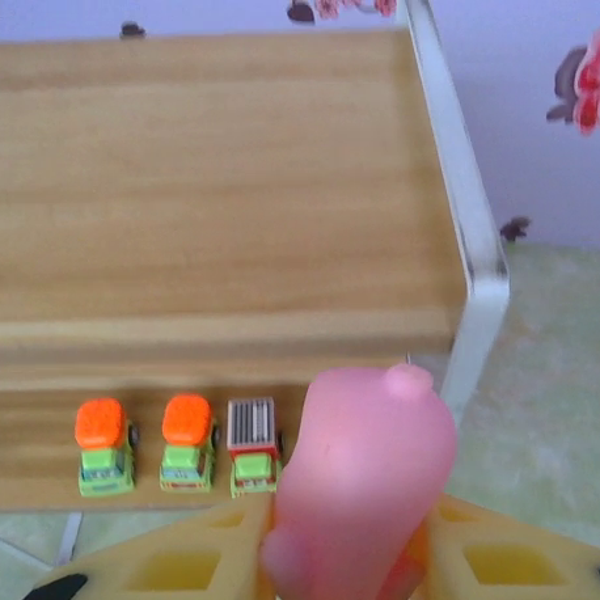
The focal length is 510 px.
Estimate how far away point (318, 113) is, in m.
0.228
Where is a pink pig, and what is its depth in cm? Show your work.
Position in the image: (368, 470)
Edges: (284, 474), (426, 513)
Size in pixels = sqrt((426 - 284)^2 + (513 - 474)^2) = 147 px
Actual size: about 2.2 cm
Distance = focal length * actual size / size in pixels = 510 * 2.2 / 147 = 7.6 cm
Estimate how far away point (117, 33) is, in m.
0.497
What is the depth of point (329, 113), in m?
0.228
